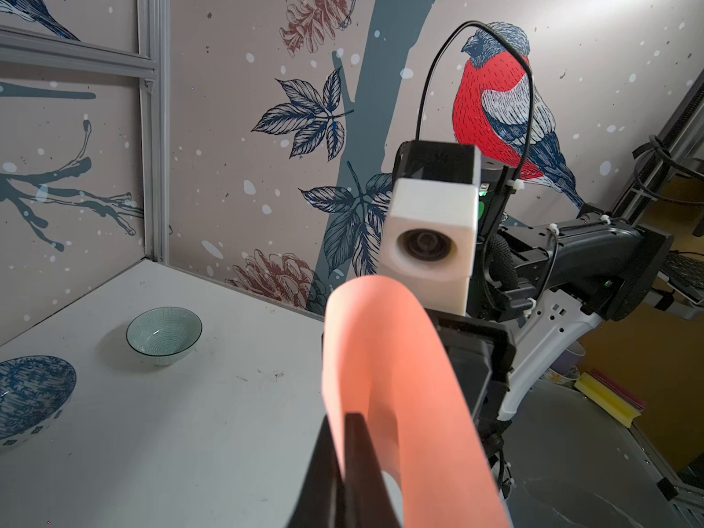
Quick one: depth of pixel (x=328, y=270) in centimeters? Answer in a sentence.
Looking through the camera, pixel (x=328, y=270) is about 78.0 cm away.
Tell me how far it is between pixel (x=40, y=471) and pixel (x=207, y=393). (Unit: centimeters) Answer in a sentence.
The distance from pixel (x=40, y=471) to pixel (x=207, y=393) is 20.0 cm.
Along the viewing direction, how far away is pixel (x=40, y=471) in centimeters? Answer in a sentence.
The z-distance from the camera to pixel (x=40, y=471) is 36.3 cm.
